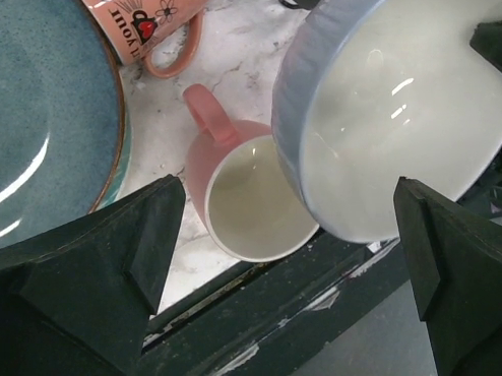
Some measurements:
Input: Is the teal plate at (x=51, y=106) situated to the left of the gripper?
Output: yes
Input: In this view, is the pink mug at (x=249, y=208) located to the right of the fingertips?
Output: no
Input: Would advancing the gripper 100mm along its pointing direction carry the fingertips beyond the point level with the teal plate at (x=51, y=106)?
Output: yes
Input: Tell me whether the teal plate at (x=51, y=106) needs to go down or up in the image to reach the pink mug.
Output: down
